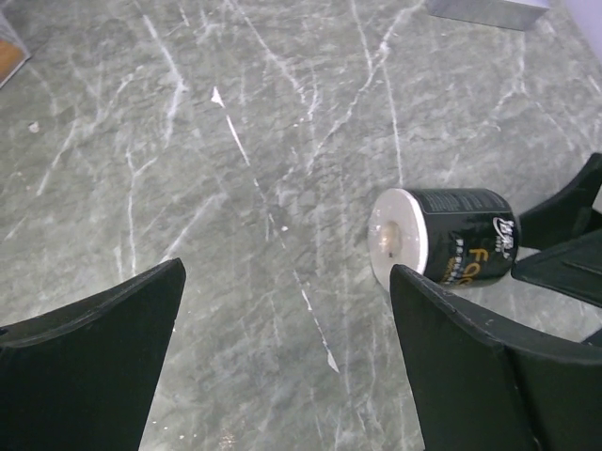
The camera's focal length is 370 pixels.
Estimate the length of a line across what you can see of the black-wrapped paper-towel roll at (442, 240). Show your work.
Physical size: about 13.9 cm
Edges: (368, 240), (517, 240)
Apparent size = 517 - 368 = 149 px
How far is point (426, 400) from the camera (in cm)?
10.7
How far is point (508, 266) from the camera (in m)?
0.33
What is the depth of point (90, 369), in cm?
8.5
